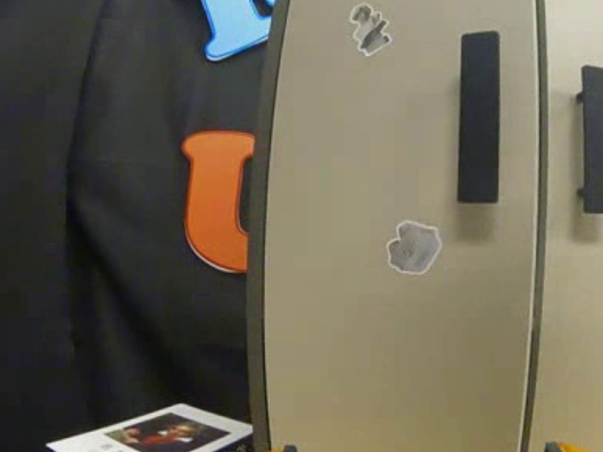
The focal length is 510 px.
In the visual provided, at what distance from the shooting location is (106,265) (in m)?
0.93

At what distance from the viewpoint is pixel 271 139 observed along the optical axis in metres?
0.44

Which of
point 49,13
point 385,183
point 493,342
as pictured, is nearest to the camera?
point 493,342

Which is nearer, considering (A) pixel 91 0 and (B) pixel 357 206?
(B) pixel 357 206

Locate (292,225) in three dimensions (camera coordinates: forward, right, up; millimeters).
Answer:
(416, -8, 1)

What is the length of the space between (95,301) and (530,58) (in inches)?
36.06

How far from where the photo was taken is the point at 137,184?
3.052 feet

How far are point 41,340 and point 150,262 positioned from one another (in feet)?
0.93

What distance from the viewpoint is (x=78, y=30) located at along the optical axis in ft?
2.98

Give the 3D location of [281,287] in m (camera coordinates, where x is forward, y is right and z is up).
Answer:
(0.416, -0.018, -0.058)

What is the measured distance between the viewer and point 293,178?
41.9 centimetres

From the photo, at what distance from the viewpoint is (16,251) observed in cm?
80.5

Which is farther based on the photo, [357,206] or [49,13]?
[49,13]

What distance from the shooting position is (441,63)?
0.36 metres

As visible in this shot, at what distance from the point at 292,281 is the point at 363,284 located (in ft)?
0.21

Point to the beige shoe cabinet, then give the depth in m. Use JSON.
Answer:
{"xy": [505, 186], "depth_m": 0.323}

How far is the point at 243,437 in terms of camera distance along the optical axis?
65.0 cm

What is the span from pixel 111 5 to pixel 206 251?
0.67 meters
